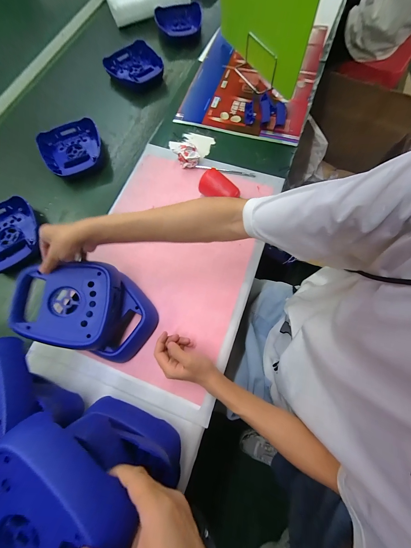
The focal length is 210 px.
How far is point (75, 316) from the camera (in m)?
0.37
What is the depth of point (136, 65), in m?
0.66
